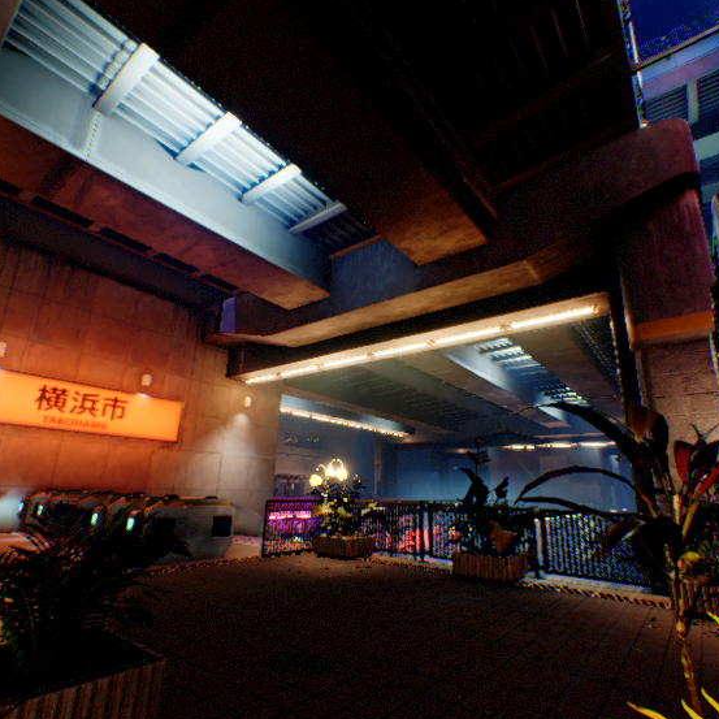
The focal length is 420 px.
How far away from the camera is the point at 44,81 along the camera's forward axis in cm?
827

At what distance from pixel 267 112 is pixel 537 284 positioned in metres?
7.55

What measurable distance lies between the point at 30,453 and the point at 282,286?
942cm

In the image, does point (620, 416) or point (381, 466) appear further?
point (381, 466)

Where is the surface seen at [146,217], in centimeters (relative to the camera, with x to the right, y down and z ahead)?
(-512, -341, 1029)

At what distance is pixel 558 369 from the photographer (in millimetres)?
20995

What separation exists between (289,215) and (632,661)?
12020 millimetres

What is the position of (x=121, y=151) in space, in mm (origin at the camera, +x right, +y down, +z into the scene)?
(-5082, -4454, 9195)

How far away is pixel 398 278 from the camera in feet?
39.7

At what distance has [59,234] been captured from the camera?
14999 mm

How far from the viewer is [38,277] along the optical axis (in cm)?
1423

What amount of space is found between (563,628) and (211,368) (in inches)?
658

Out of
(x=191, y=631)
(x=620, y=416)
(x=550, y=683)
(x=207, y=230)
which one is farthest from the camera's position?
(x=620, y=416)

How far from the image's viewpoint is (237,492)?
1859cm

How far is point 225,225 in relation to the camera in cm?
1100

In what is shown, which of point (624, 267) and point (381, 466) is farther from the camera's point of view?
point (381, 466)

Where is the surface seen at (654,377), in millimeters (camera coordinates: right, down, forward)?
(5847, 361, 8041)

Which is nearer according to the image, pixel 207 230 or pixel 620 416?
pixel 207 230

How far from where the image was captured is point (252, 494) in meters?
19.2

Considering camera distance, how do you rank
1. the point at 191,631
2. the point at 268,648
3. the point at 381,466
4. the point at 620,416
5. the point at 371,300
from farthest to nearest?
the point at 381,466, the point at 620,416, the point at 371,300, the point at 191,631, the point at 268,648

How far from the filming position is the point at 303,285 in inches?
524

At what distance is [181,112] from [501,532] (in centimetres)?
1062

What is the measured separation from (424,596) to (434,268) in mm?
8046
